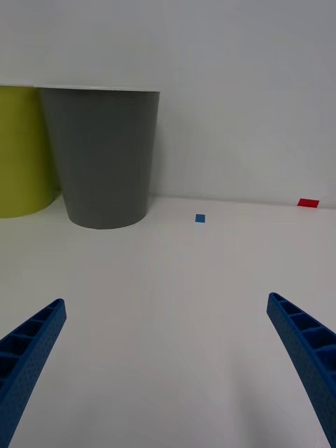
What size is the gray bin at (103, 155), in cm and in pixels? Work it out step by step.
Actual span ≈ 22.5 cm
Edges: (95, 228), (100, 90)
Apparent span = √((100 − 95)² + (228 − 90)²) = 138 px
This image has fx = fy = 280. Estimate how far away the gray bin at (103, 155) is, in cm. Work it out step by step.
Distance from the camera = focal length × actual span / apparent span = 280 × 22.5 / 138 = 45.7 cm
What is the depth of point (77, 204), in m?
0.477
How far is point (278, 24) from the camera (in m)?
0.482
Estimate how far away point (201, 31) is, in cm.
49.5
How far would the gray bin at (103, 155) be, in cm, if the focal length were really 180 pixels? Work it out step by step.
Distance from the camera = focal length × actual span / apparent span = 180 × 22.5 / 138 = 29.3 cm
